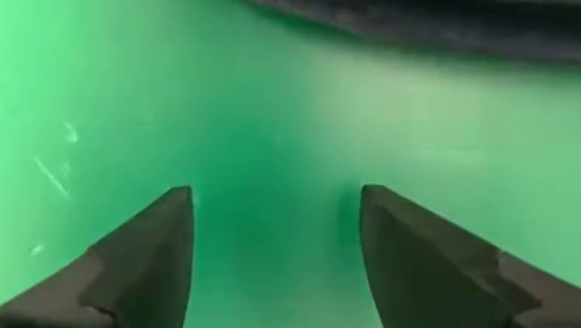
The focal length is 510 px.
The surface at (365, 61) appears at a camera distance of 12.6 cm.
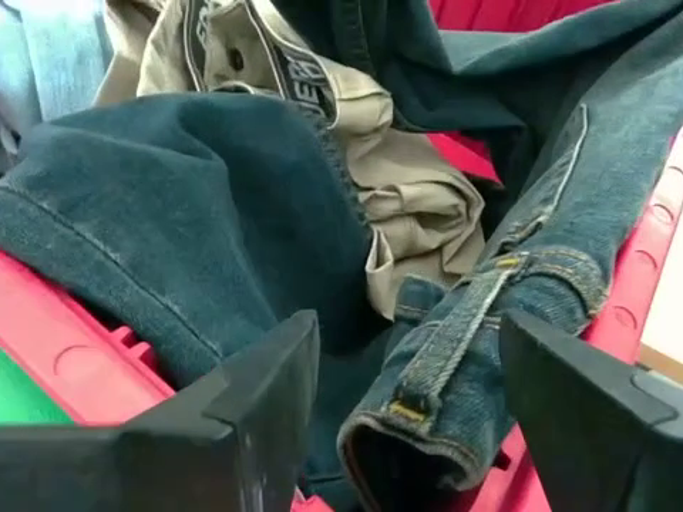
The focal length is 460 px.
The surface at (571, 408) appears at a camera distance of 7.6 cm.
